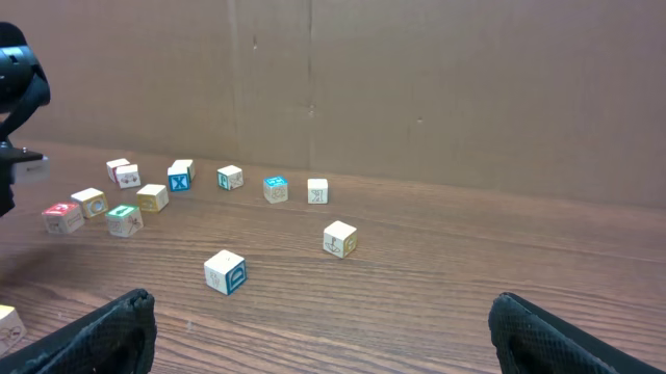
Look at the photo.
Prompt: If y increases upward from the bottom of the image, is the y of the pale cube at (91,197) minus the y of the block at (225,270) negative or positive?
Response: Positive.

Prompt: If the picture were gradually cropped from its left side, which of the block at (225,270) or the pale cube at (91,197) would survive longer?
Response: The block.

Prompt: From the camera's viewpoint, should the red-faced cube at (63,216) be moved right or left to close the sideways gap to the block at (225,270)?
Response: Right.

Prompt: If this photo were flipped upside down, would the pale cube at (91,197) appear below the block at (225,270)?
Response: Yes.

